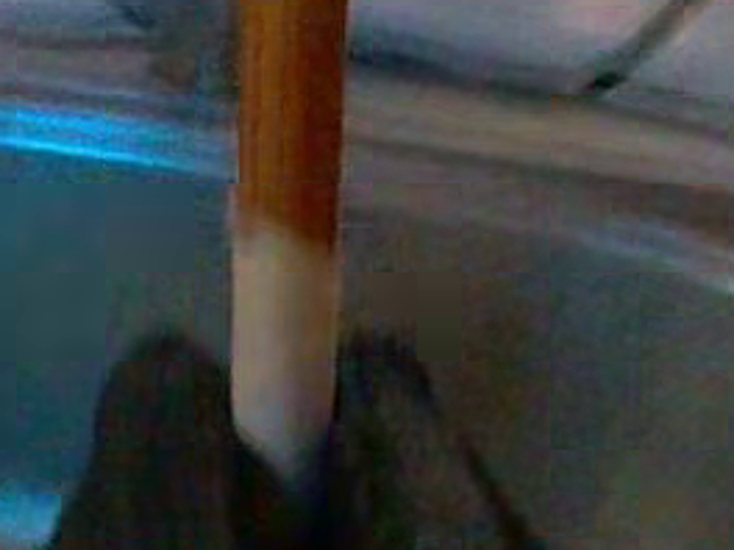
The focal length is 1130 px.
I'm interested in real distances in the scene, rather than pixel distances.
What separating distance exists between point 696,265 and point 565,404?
0.197ft

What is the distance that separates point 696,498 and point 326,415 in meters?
0.306

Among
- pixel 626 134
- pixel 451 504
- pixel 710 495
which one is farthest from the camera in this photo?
pixel 626 134

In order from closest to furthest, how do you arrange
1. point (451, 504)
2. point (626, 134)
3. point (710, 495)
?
point (451, 504)
point (710, 495)
point (626, 134)

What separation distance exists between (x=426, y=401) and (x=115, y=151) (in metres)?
0.290

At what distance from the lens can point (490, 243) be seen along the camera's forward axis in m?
0.368

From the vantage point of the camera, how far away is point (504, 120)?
1.397 feet

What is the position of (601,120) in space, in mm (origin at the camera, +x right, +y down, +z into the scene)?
(86, -58, 439)

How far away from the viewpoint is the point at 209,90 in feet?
1.261

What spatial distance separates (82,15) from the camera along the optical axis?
16.04 inches

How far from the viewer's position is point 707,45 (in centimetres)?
44.6

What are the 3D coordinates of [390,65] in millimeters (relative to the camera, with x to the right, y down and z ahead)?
(8, -81, 440)

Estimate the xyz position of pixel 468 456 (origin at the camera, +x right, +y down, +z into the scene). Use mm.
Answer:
(7, 13, 79)

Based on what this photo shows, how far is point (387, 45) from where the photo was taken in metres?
0.439

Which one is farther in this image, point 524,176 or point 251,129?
point 524,176

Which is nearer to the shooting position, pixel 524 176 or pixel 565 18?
pixel 524 176

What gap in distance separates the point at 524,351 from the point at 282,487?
0.301 m

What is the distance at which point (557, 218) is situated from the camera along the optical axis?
1.214 feet

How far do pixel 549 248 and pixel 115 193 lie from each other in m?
0.141

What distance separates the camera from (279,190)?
7.8 cm

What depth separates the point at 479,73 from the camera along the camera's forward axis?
442mm

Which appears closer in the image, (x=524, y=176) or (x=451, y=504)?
(x=451, y=504)
